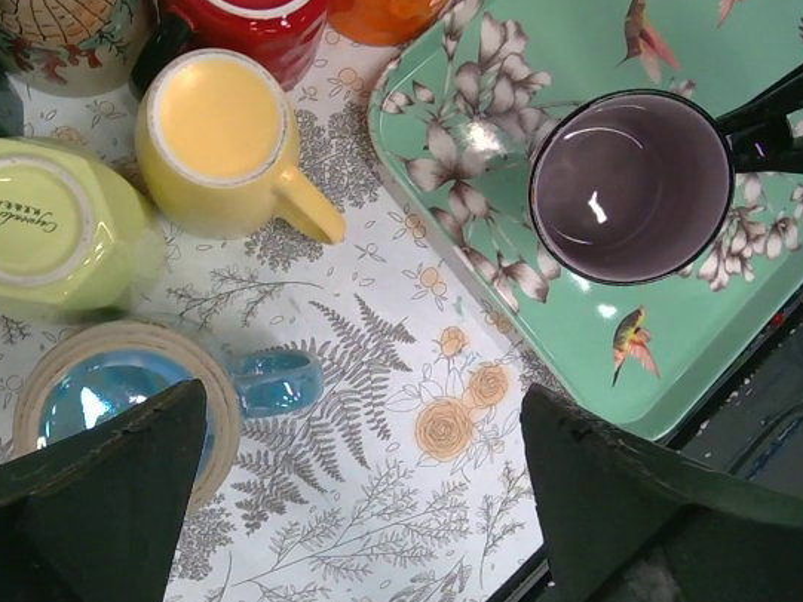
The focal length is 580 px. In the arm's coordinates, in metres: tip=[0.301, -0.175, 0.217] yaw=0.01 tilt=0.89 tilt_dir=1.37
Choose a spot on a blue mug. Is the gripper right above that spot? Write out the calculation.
Blue mug: pixel (103, 371)
Where the gripper would land: (294, 360)
Gap right in the picture ≈ -0.077 m
Gap up in the picture ≈ 0.000 m
Picture right, in the arm's axes = (cos(yaw), sin(yaw)) = (cos(0.01), sin(0.01)) = (1.000, 0.010)
Picture up, in the arm's axes = (-sin(yaw), cos(yaw)) = (-0.010, 1.000)
Move = gap right * picture right + gap up * picture up = -0.077 * (1.000, 0.010) + 0.000 * (-0.010, 1.000) = (-0.077, -0.001) m
New position = tip + move = (0.301, -0.175) + (-0.077, -0.001) = (0.224, -0.176) m
Distance to move = sqrt((-0.077)^2 + (-0.001)^2) = 0.077 m
Lined up (within 0.02 m)? 0.077 >= 0.02, so no
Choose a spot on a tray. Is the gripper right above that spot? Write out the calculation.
Tray: pixel (554, 12)
Where the gripper would land: (294, 360)
Gap right in the picture ≈ 0.176 m
Gap up in the picture ≈ 0.223 m
Picture right, in the arm's axes = (cos(yaw), sin(yaw)) = (cos(0.01), sin(0.01)) = (1.000, 0.010)
Picture up, in the arm's axes = (-sin(yaw), cos(yaw)) = (-0.010, 1.000)
Move = gap right * picture right + gap up * picture up = 0.176 * (1.000, 0.010) + 0.223 * (-0.010, 1.000) = (0.174, 0.225) m
New position = tip + move = (0.301, -0.175) + (0.174, 0.225) = (0.475, 0.050) m
Distance to move = sqrt(0.174^2 + 0.225^2) = 0.284 m
Lined up (within 0.02 m)? 0.284 >= 0.02, so no
